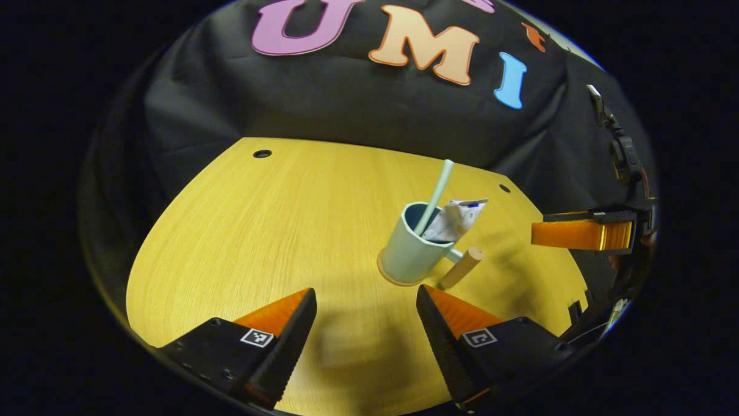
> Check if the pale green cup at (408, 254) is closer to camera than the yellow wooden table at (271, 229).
yes
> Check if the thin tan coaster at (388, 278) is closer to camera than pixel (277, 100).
yes
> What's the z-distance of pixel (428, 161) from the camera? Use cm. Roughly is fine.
65 cm
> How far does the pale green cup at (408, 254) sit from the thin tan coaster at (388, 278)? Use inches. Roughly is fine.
3 in
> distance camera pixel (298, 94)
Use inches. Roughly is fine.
18 in
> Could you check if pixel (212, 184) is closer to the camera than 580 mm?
yes
